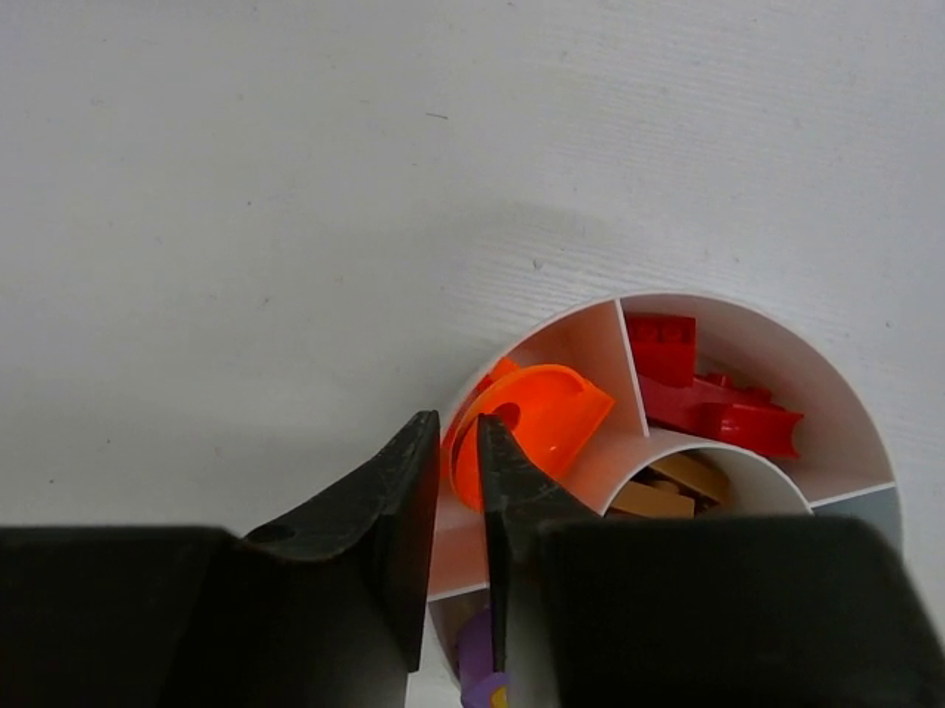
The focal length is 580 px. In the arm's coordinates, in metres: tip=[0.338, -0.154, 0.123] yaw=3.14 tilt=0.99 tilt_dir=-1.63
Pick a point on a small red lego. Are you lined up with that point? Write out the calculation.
Small red lego: pixel (660, 338)
Where the gripper would land if lowered straight down: (451, 424)
Offset right in the image ≈ 0.070 m
Offset up in the image ≈ 0.027 m
Image right, in the arm's axes = (cos(yaw), sin(yaw)) = (cos(3.14), sin(3.14)) = (-1.000, 0.002)
Image up, in the arm's axes = (-sin(yaw), cos(yaw)) = (-0.002, -1.000)
Move = offset right · image right + offset up · image up = 0.070 · (-1.000, 0.002) + 0.027 · (-0.002, -1.000) = (-0.070, -0.027) m
Goal = tip + move = (0.338, -0.154) + (-0.070, -0.027) = (0.268, -0.181) m
Distance to move = √((-0.070)² + (-0.027)²) = 0.075 m
Lined up (within 0.02 m)? 0.075 ≥ 0.02, so no
